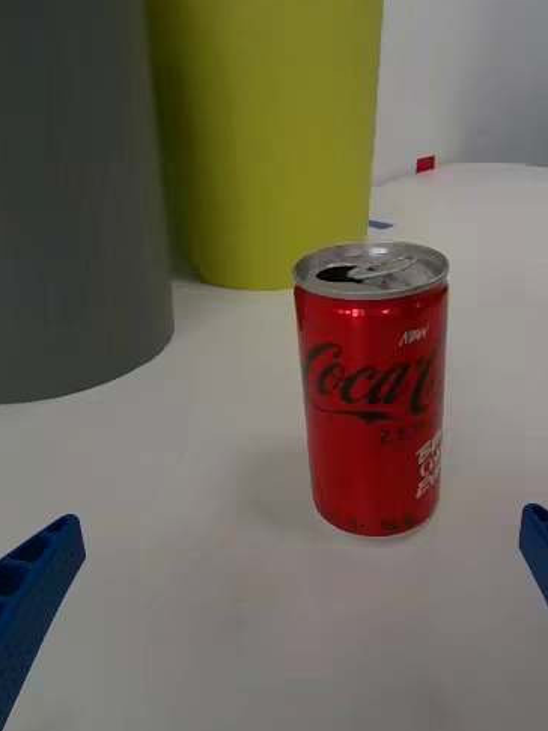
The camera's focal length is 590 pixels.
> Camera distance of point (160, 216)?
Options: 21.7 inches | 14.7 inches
14.7 inches
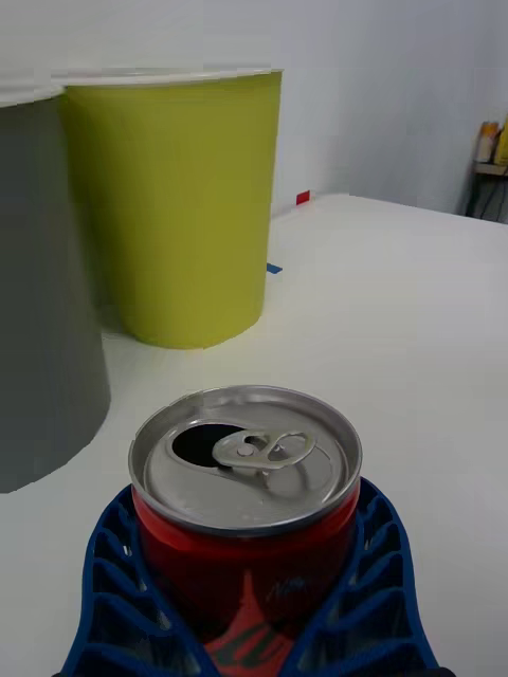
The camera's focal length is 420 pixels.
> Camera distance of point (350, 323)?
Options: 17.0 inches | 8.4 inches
17.0 inches
